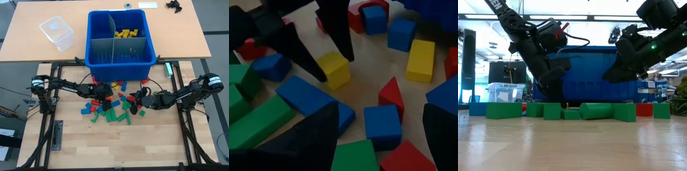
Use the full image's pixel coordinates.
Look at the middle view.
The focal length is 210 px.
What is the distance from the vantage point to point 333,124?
0.310 feet

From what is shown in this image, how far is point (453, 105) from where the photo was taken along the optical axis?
191 millimetres

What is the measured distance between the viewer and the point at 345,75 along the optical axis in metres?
0.242

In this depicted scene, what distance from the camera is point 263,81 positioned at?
0.882 ft

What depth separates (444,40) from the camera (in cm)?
27.9

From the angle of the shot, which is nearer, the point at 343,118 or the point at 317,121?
the point at 317,121

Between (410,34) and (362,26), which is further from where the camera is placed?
(362,26)

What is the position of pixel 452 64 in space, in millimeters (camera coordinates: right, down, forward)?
(117, -22, 211)

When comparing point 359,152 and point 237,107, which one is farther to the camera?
point 237,107

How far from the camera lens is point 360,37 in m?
0.305

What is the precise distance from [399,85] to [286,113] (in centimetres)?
12.7

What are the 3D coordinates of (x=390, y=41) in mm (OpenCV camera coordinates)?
(63, -60, 273)

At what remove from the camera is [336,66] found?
22.9 centimetres

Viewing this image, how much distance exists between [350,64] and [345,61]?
37 mm

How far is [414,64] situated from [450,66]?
3.9 cm

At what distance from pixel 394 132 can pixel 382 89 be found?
0.044 metres

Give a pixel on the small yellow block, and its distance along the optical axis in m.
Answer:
(334, 69), 0.227 m

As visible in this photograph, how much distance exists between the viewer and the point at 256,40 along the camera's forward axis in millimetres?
193
